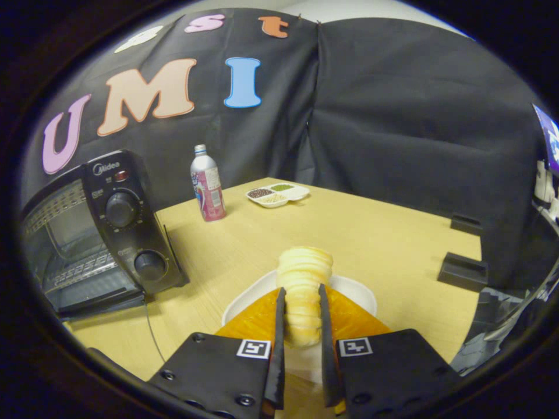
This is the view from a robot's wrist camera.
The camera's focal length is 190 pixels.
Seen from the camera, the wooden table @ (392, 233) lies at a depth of 0.29 metres.
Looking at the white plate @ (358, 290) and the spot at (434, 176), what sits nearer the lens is the white plate @ (358, 290).
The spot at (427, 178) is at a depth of 0.55 metres.
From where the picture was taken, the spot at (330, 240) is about 0.30 metres away.
